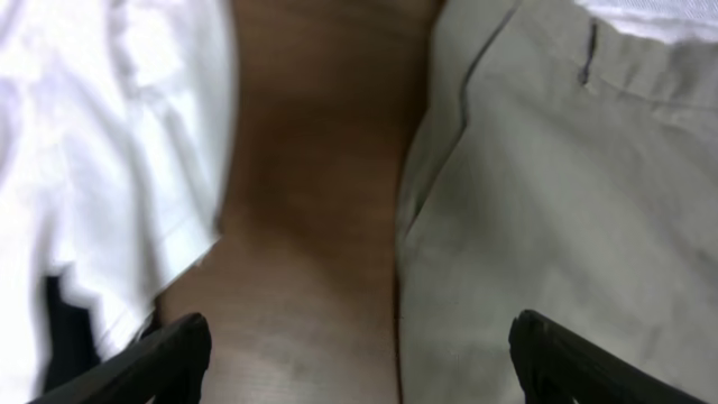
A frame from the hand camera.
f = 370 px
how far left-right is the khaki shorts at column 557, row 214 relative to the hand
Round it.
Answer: 11 cm to the right
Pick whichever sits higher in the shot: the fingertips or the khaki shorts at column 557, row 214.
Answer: the khaki shorts at column 557, row 214
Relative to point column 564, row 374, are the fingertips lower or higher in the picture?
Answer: higher
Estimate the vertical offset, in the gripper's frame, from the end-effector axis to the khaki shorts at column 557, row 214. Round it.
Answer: 3 cm down
